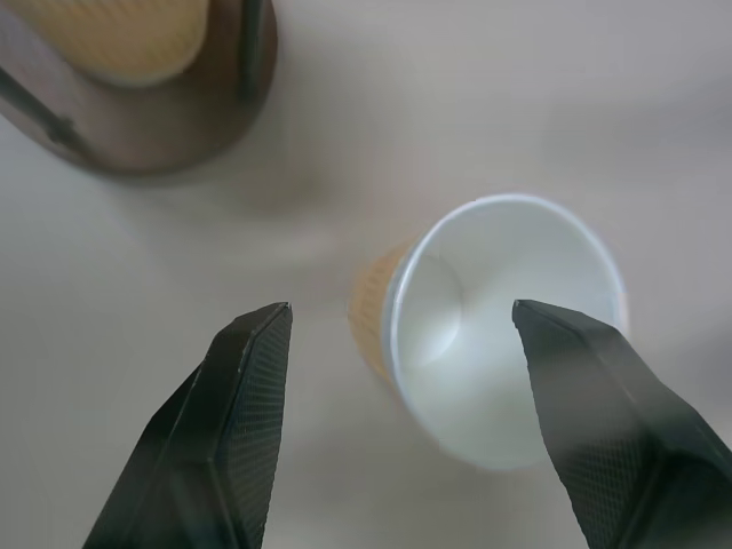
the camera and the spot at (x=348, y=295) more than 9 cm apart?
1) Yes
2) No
1
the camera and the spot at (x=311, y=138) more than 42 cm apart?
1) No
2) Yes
1
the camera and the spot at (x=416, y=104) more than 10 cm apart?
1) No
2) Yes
2
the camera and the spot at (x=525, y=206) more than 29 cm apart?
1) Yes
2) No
2
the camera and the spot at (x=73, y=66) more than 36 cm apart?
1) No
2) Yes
1
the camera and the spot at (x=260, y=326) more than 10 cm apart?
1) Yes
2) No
2
